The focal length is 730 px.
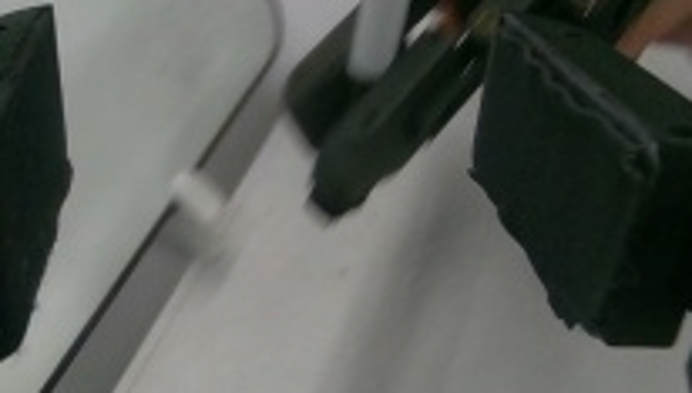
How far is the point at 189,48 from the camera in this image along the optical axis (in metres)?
0.27

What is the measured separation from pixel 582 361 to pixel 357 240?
9.0cm

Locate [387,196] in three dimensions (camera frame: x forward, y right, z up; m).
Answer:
(0.313, 0.016, 0.000)

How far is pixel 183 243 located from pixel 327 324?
0.06m

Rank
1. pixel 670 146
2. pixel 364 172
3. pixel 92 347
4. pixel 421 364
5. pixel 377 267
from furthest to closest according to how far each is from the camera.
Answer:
pixel 377 267
pixel 421 364
pixel 92 347
pixel 364 172
pixel 670 146

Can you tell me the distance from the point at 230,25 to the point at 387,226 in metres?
0.10

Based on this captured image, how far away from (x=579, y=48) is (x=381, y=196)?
0.22 metres

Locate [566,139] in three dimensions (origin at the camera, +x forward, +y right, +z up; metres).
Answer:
(0.093, 0.026, 0.007)

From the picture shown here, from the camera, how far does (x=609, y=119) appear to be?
8.6 cm

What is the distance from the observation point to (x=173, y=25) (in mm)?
268

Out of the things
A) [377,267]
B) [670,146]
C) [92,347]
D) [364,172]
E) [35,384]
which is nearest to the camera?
[670,146]

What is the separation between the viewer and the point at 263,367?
254 mm

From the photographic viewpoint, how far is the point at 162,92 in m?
0.26

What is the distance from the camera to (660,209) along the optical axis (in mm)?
82

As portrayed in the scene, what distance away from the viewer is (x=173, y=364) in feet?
0.81

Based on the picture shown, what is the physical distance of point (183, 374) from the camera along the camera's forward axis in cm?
24.6

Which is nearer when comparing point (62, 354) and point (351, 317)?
point (62, 354)

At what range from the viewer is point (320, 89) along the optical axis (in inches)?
7.39

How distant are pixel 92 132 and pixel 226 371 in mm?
93

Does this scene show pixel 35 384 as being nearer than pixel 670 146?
No

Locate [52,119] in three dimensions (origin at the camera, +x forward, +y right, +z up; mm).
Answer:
(97, -41, 11)

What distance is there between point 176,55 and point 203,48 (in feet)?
0.05

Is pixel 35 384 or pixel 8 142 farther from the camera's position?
pixel 35 384
